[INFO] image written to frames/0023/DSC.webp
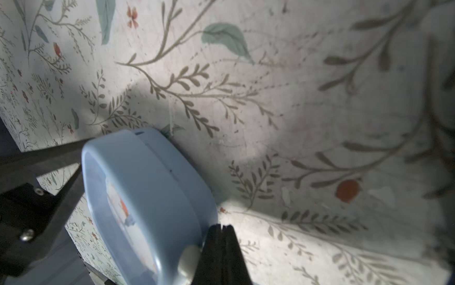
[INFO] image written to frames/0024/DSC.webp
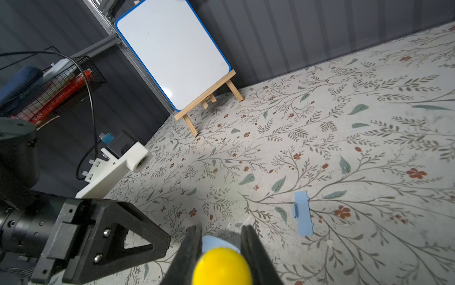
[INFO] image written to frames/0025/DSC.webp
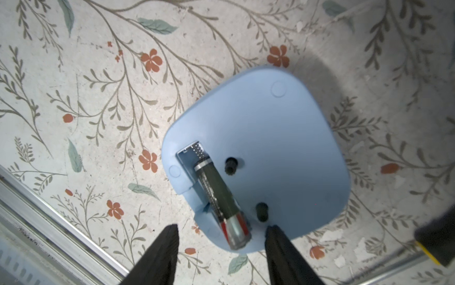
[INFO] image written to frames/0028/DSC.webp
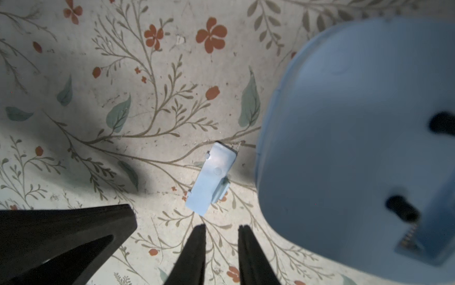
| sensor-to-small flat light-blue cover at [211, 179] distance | 12.9 cm |
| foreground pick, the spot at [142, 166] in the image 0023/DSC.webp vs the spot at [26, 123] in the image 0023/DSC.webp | the spot at [142, 166] in the image 0023/DSC.webp |
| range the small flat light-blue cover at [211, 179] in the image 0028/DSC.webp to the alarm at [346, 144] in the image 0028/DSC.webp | 8.8 cm |
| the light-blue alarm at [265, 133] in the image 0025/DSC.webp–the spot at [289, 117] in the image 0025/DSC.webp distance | 1.3 cm |
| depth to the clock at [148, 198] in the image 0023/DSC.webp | 8.6 cm |
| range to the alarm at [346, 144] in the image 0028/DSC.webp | 6.7 cm |
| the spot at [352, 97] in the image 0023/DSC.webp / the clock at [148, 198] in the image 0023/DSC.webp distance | 9.5 cm |
